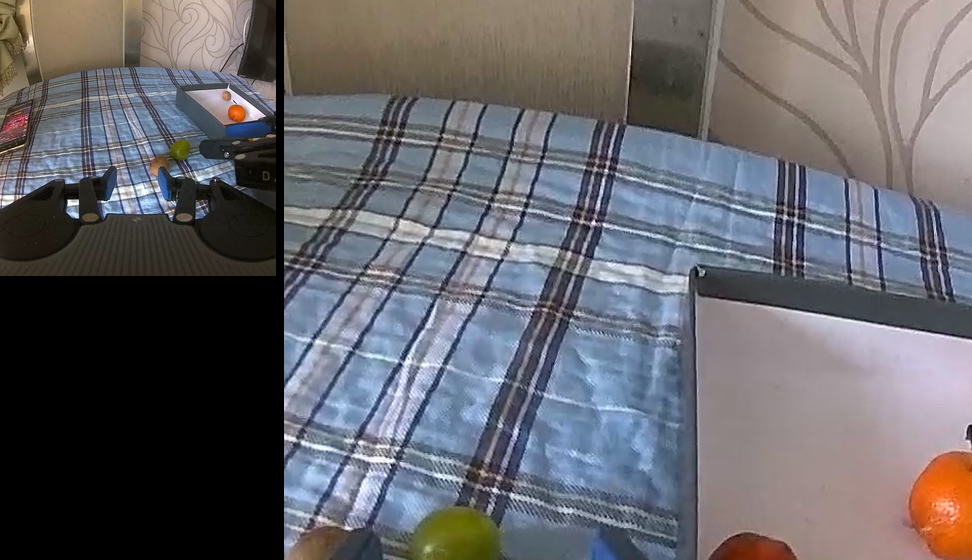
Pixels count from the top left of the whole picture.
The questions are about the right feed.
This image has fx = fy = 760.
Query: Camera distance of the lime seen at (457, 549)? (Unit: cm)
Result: 20.5 cm.
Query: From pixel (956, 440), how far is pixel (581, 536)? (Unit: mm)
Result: 162 mm.
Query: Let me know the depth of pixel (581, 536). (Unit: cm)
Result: 23.7 cm.
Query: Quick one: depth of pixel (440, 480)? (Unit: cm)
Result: 24.8 cm.
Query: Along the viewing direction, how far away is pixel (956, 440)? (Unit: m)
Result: 0.290 m.
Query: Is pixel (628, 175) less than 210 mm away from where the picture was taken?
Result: No.
